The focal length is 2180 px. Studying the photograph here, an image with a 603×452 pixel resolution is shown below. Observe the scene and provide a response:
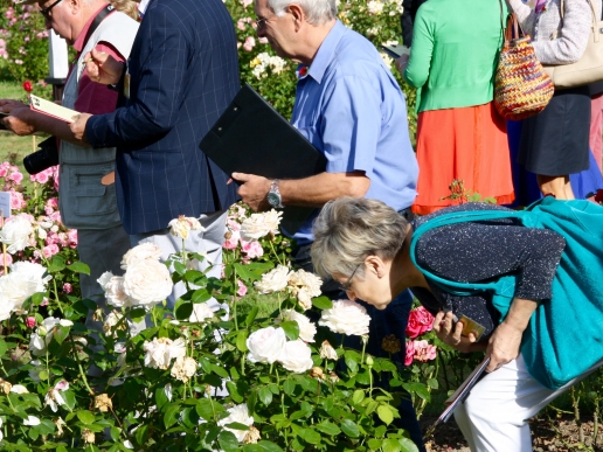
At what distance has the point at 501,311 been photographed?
5319 millimetres

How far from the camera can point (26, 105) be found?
816 cm

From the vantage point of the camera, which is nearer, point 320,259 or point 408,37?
point 320,259

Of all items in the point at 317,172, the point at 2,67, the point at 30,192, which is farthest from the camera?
the point at 2,67

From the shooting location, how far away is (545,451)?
26.1 feet

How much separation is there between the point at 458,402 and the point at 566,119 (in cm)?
600

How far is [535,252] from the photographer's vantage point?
5.12m

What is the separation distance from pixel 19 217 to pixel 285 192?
1020mm

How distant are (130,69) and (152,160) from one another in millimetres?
309

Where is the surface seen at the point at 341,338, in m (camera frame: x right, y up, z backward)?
(0.11, -0.30, -5.80)

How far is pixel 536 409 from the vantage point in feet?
18.5

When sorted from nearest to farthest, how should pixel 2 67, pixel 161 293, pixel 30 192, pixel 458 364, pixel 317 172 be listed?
1. pixel 161 293
2. pixel 317 172
3. pixel 458 364
4. pixel 30 192
5. pixel 2 67

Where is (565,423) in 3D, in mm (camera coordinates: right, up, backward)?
(1006, -754, -8325)

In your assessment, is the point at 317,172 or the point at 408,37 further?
the point at 408,37

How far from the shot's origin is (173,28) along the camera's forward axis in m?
6.90

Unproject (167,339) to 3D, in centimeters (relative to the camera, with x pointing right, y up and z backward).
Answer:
(-29, -24, -467)

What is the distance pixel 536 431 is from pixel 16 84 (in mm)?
20204

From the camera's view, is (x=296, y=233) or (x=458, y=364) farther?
(x=458, y=364)

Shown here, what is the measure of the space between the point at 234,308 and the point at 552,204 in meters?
0.96

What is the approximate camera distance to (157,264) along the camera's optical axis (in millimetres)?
4799

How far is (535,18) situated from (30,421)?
655 cm

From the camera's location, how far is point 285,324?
15.5 feet

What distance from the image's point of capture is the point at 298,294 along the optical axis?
16.1 ft
